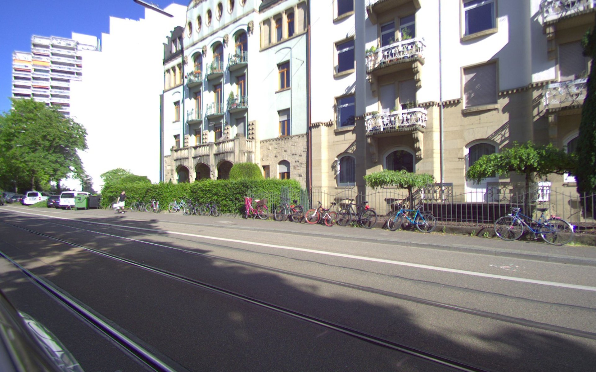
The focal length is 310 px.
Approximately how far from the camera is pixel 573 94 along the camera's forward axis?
1206 cm

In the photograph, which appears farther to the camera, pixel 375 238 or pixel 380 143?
pixel 380 143

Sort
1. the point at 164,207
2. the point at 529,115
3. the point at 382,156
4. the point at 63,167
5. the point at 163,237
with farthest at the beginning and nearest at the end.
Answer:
the point at 63,167
the point at 164,207
the point at 382,156
the point at 529,115
the point at 163,237

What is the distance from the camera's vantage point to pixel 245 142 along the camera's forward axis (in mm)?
23067

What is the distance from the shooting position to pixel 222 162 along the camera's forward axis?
2419 cm

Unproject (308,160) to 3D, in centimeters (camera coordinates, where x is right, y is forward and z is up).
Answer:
(102, 2116, 164)

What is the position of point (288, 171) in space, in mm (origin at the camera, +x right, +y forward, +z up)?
(-380, 22524, 976)

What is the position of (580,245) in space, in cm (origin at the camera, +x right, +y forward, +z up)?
(734, 792, -149)

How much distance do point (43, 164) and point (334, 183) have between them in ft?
118

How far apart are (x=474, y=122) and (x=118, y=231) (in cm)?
1671

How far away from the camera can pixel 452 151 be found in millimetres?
15544

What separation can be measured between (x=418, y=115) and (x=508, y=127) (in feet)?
12.7

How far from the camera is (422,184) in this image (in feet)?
42.4

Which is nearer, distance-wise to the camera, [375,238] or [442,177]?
[375,238]

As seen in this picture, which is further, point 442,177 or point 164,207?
point 164,207

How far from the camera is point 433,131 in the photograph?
1573 centimetres

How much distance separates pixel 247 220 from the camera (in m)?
15.7

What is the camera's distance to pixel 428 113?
15.9m

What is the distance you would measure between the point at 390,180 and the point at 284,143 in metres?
11.1

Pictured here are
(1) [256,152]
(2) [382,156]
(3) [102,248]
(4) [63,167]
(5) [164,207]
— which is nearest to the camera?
(3) [102,248]

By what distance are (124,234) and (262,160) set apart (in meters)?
13.5

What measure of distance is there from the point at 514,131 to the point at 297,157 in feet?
40.8

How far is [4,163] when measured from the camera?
4819cm
